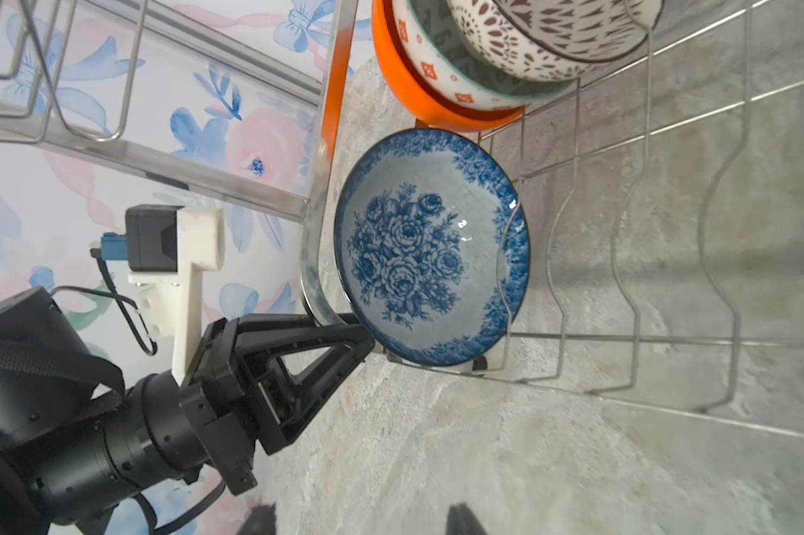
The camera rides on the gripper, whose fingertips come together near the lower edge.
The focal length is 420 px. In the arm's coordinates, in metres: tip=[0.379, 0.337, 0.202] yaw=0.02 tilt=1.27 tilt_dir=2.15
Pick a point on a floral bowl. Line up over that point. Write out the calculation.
Floral bowl: pixel (431, 215)
Where the gripper would land: (727, 522)
Gap right in the picture ≈ -0.063 m
Gap up in the picture ≈ 0.155 m
Picture right, in the arm's axes = (cos(yaw), sin(yaw)) = (cos(0.02), sin(0.02)) = (1.000, 0.020)
Picture up, in the arm's axes = (-sin(yaw), cos(yaw)) = (-0.020, 1.000)
Move = gap right · picture right + gap up · picture up = -0.063 · (1.000, 0.020) + 0.155 · (-0.020, 1.000) = (-0.066, 0.154) m
Goal = tip + move = (0.379, 0.337) + (-0.066, 0.154) = (0.313, 0.491) m
Length of the move = √((-0.066)² + 0.154²) = 0.168 m
Lined up to begin with (within 0.02 m)? 0.168 ≥ 0.02, so no
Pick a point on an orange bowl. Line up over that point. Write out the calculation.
Orange bowl: pixel (439, 113)
Where the gripper would land: (727, 522)
Gap right in the picture ≈ -0.025 m
Gap up in the picture ≈ 0.189 m
Picture right, in the arm's axes = (cos(yaw), sin(yaw)) = (cos(0.02), sin(0.02)) = (1.000, 0.020)
Picture up, in the arm's axes = (-sin(yaw), cos(yaw)) = (-0.020, 1.000)
Move = gap right · picture right + gap up · picture up = -0.025 · (1.000, 0.020) + 0.189 · (-0.020, 1.000) = (-0.029, 0.189) m
Goal = tip + move = (0.379, 0.337) + (-0.029, 0.189) = (0.350, 0.526) m
Length of the move = √((-0.029)² + 0.189²) = 0.191 m
Lined up to begin with (within 0.02 m)? 0.191 ≥ 0.02, so no
